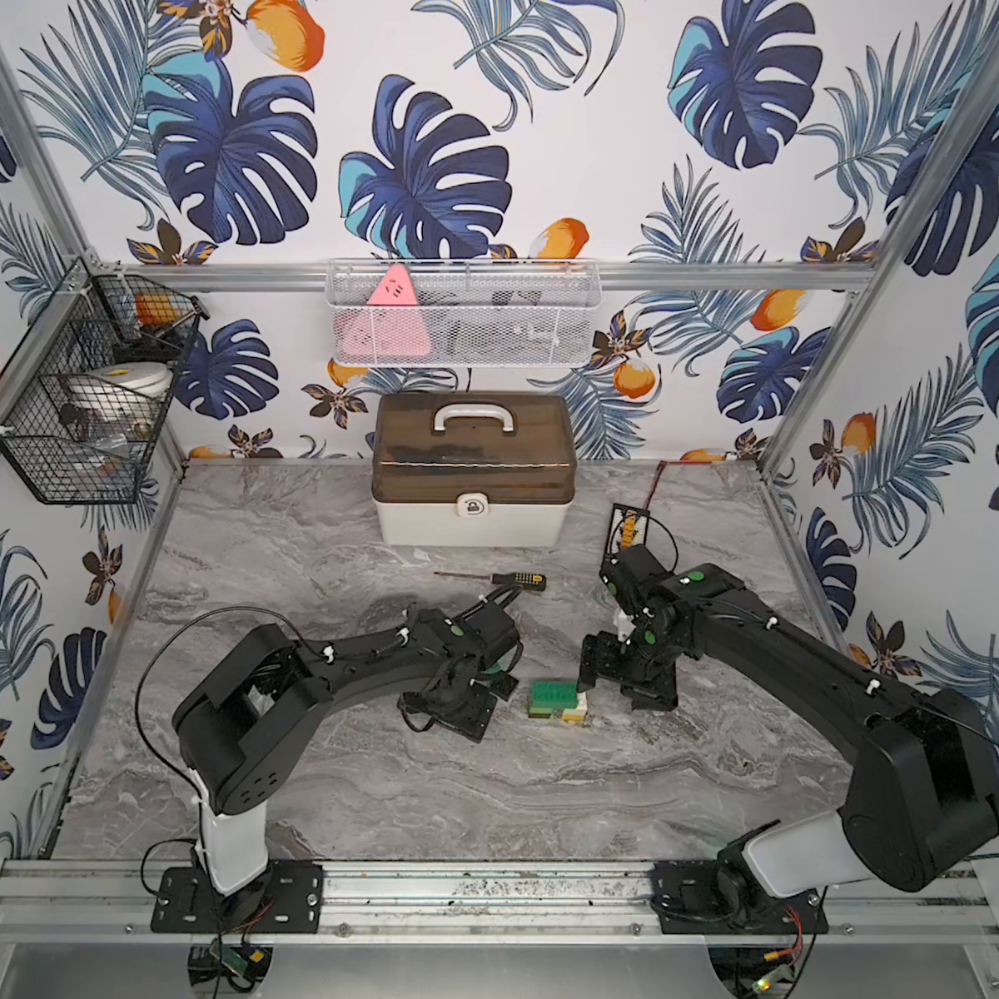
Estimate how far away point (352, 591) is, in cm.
105.0
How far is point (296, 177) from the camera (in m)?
0.854
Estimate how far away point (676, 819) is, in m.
0.824
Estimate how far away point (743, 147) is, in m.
0.828
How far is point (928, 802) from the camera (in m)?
0.432
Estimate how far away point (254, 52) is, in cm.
74.1
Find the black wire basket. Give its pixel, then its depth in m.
(81, 414), 0.959 m
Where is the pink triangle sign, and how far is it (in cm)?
(391, 317), 94.6 cm
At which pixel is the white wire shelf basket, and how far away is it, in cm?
(469, 313), 95.4 cm
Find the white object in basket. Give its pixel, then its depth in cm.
(135, 383), 81.7 cm
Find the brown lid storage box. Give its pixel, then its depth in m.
(449, 469), 0.945 m
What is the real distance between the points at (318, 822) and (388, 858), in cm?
10.4
